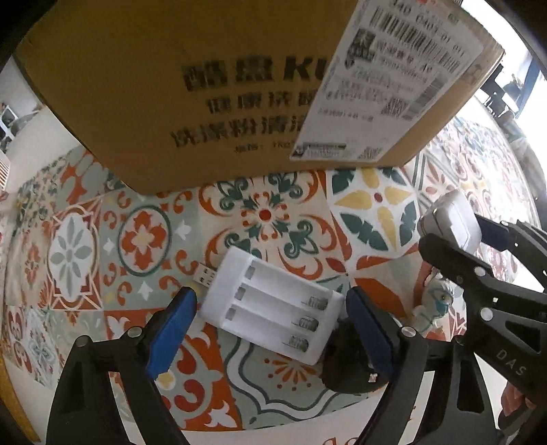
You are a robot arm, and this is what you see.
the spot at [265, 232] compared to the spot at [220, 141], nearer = spot at [220, 141]
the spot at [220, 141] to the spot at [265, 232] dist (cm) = 7
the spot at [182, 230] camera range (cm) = 14
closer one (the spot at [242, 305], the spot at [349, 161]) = spot at [242, 305]
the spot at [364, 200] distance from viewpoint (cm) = 15
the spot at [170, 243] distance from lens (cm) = 13
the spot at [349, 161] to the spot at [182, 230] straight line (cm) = 13
